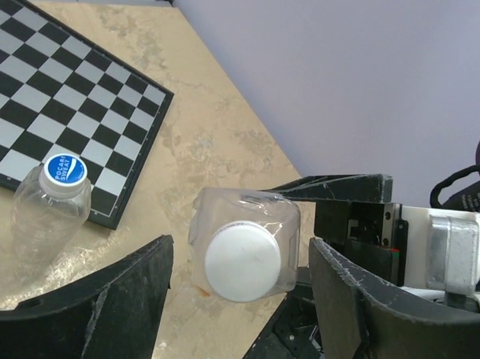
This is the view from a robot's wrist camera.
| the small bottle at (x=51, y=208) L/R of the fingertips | left |
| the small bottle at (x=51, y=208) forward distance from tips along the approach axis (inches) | 3.2 |
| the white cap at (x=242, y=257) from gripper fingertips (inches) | 0.4 |
